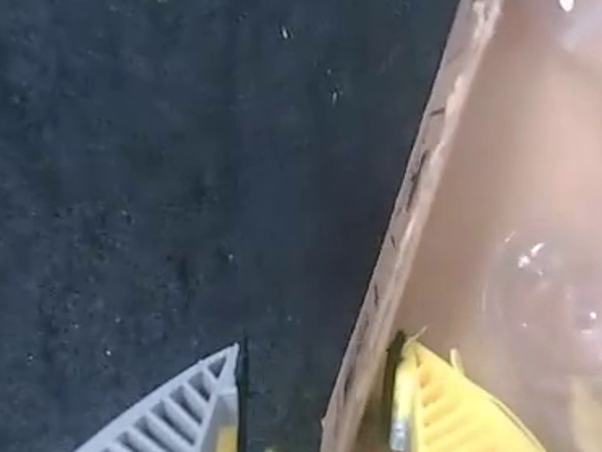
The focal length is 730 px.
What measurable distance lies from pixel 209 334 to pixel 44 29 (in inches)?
2.62

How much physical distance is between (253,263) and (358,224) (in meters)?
0.022

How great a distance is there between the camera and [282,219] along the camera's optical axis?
5.73 inches

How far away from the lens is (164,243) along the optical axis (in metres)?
0.147

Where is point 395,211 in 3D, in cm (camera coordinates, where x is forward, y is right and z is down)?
(14.2, 1.8, -0.3)

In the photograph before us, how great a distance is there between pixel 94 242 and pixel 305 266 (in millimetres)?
42

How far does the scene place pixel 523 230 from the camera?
135 mm

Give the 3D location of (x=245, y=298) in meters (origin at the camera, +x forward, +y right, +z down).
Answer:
(0.148, -0.011, 0.015)

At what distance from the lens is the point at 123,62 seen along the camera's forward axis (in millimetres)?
144

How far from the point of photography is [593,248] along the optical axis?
0.133 metres

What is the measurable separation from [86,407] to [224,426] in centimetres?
5.1

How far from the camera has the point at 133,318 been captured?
0.150 m

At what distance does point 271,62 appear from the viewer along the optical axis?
14.2cm

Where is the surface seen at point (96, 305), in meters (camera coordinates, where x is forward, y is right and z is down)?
(0.150, -0.041, 0.016)

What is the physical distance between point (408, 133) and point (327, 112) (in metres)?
0.016

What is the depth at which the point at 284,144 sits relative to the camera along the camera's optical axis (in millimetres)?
144

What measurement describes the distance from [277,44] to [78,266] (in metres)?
0.059

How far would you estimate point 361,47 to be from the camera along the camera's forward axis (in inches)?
5.54
